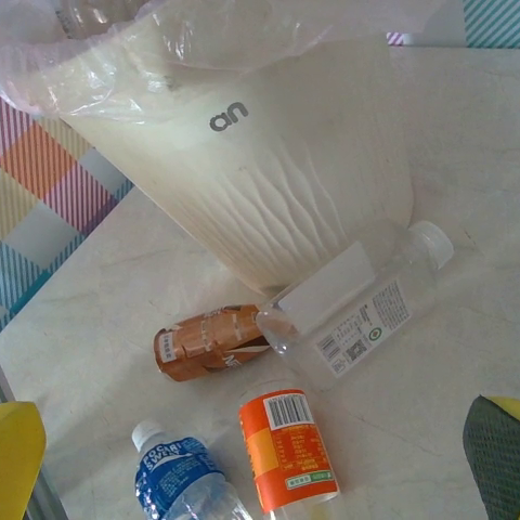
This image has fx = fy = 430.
[request] Pulling a string tight with the brown bottle at pixel (x=212, y=341) as the anchor and the white bottle cap at pixel (x=441, y=249) as the far end, which way does it stretch in the image, right or left?
[reply] Right.
[request] From the camera's perspective, should a hand pushing the white bottle cap at pixel (x=441, y=249) sideways toward the gripper start on its left or right side?
[reply] Right.
[request] Reading the photo as a north-up map, which of the white bottle cap at pixel (x=441, y=249) or the brown bottle at pixel (x=212, y=341) would you reach first when walking in from its northern edge?
[reply] The white bottle cap.
